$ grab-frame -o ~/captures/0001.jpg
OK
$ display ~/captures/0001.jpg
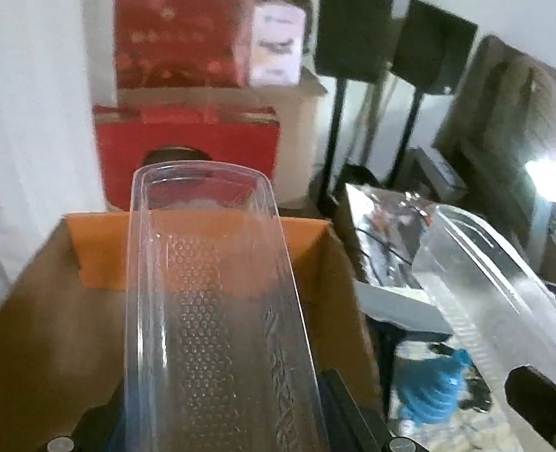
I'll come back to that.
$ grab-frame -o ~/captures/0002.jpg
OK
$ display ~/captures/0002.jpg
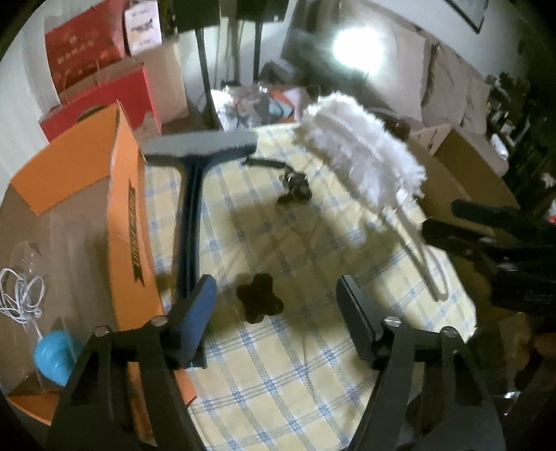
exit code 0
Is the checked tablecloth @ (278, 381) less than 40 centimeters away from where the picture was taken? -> yes
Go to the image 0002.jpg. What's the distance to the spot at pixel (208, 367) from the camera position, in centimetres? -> Looking through the camera, the spot at pixel (208, 367) is about 16.6 centimeters away.
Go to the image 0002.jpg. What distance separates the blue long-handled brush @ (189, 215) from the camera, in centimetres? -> The range from the camera to the blue long-handled brush @ (189, 215) is 23.4 centimeters.
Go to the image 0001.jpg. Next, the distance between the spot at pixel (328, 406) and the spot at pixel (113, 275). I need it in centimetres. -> The actual distance between the spot at pixel (328, 406) and the spot at pixel (113, 275) is close to 33.2 centimeters.
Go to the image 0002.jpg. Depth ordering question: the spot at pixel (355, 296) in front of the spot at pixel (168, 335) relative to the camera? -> no
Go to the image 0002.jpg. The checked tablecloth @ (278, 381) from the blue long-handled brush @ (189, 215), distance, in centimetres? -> The checked tablecloth @ (278, 381) and the blue long-handled brush @ (189, 215) sit about 20.2 centimeters from each other.
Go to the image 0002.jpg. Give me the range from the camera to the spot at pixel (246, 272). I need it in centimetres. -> The spot at pixel (246, 272) appears at a camera distance of 21.5 centimeters.
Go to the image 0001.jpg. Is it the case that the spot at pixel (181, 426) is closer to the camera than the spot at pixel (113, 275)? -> yes
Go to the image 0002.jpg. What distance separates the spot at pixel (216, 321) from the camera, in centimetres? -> From where the picture was taken, the spot at pixel (216, 321) is about 19.0 centimeters away.
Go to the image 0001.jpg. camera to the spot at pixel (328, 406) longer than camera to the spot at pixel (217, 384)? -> no
